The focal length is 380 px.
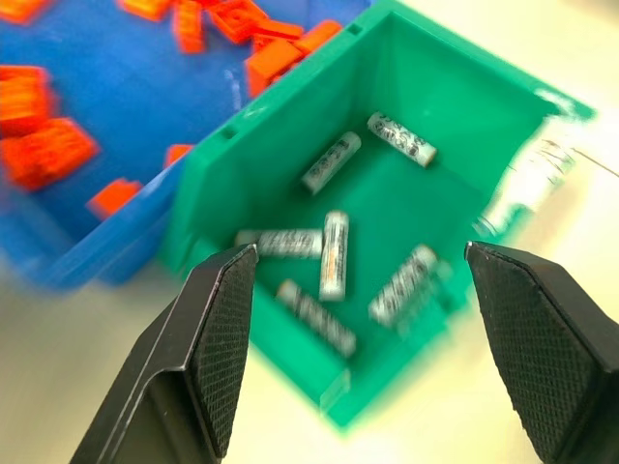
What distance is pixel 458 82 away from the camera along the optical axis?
20.6 centimetres

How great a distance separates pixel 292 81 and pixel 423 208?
0.12 meters

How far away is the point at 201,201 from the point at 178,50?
7.31 inches

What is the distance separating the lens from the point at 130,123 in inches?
10.25

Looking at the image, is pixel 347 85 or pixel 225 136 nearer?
pixel 225 136

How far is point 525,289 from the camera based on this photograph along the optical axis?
0.07 metres

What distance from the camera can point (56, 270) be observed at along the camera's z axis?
14.5 cm

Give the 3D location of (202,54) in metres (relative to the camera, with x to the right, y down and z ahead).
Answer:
(-0.077, -0.135, 0.288)

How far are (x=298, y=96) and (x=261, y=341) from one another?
0.377 feet

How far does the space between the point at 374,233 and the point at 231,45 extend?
0.603ft

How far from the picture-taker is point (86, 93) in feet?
0.88

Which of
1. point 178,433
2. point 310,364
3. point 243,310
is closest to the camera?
point 178,433

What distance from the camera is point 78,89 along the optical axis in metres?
0.27

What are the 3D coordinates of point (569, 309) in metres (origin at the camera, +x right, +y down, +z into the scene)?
(0.045, 0.013, 0.064)

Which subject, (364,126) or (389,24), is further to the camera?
(364,126)

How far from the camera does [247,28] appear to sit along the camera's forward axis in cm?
28.5

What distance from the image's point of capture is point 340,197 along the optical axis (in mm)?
245

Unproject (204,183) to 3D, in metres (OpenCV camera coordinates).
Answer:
(-0.042, -0.020, 0.159)

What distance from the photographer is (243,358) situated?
83 millimetres

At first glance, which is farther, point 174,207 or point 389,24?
point 389,24

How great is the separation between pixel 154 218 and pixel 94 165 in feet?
0.35

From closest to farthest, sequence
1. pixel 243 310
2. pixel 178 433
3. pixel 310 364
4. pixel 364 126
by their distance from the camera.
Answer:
pixel 178 433, pixel 243 310, pixel 310 364, pixel 364 126

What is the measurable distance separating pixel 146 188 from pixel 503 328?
0.473ft
